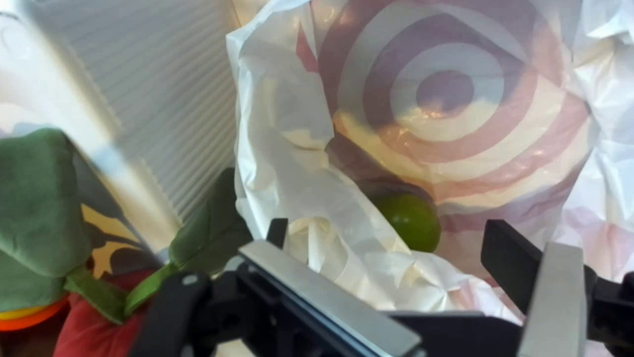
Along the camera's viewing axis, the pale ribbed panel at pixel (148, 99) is 206 mm out.
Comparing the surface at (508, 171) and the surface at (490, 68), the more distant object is the surface at (508, 171).
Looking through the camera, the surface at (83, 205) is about 230 mm away.
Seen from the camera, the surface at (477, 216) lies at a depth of 355 mm.
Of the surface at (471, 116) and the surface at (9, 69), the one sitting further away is the surface at (471, 116).
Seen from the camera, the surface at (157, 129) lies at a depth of 210 mm.
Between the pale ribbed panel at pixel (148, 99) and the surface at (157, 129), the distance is 17 mm.
